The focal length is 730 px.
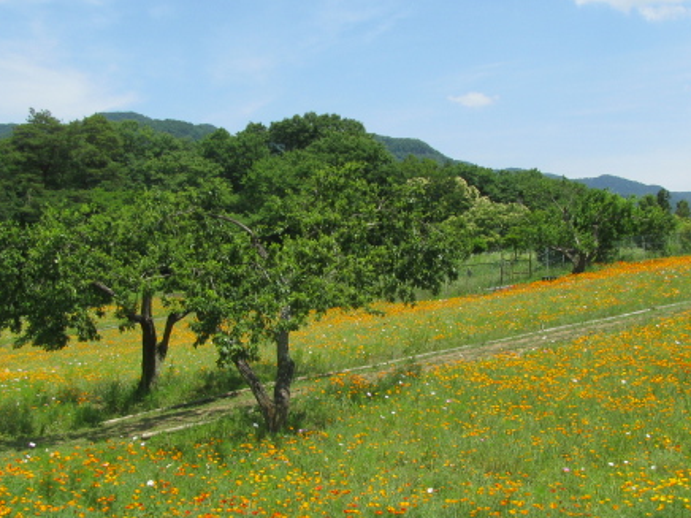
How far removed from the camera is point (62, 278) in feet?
49.8

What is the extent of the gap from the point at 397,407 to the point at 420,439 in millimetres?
1858

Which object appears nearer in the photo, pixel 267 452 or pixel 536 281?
pixel 267 452

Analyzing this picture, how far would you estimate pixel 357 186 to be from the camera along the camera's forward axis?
1587 cm

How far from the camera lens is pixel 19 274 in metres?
15.6

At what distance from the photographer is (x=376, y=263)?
15087 millimetres

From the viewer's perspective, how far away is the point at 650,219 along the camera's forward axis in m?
42.8

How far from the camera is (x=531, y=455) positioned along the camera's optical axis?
34.8 feet

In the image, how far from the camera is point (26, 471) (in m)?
11.4

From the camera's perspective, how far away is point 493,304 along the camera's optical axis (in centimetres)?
2679

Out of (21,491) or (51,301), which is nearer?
(21,491)

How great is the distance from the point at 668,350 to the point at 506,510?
8.44 meters

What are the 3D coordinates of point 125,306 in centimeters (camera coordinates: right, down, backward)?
(-490, 107, -1627)

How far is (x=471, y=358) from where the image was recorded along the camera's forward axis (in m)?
17.7

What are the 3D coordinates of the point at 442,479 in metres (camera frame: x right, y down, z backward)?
(1.33, 3.02, -9.81)

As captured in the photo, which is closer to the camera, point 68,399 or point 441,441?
point 441,441

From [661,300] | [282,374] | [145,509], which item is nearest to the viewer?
[145,509]

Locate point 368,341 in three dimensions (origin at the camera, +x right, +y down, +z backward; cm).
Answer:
(70, 251, -2198)

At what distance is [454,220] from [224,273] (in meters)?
5.63

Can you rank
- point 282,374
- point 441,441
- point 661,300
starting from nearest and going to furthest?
point 441,441, point 282,374, point 661,300

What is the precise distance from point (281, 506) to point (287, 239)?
5.90 m

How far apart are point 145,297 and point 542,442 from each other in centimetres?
1008

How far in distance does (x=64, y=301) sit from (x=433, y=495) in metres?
9.48
